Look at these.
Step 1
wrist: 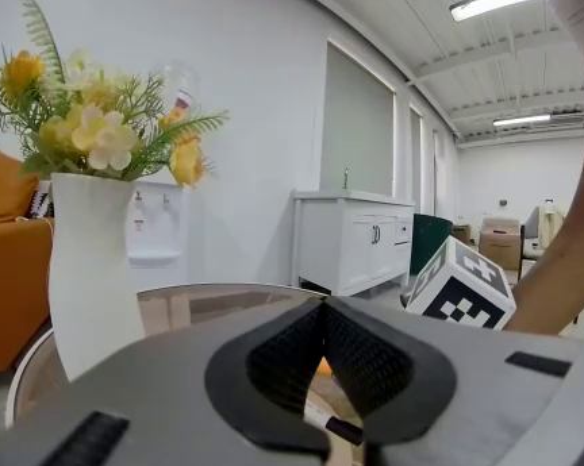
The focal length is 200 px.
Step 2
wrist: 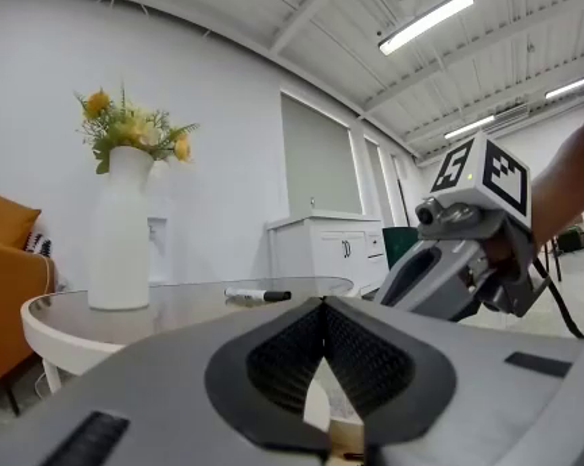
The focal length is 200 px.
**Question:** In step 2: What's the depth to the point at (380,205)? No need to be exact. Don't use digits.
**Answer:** Three hundred twenty-seven centimetres.

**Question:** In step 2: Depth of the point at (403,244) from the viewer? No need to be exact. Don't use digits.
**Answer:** Two hundred two centimetres.

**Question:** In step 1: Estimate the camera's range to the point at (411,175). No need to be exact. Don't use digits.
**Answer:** Two hundred sixty-one centimetres.

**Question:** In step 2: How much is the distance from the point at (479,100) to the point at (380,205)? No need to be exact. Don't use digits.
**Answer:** Three hundred sixteen centimetres.

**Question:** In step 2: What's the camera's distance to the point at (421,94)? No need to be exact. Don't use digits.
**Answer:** Two hundred fifty-seven centimetres.

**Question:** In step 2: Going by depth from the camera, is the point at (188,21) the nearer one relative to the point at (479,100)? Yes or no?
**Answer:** Yes.

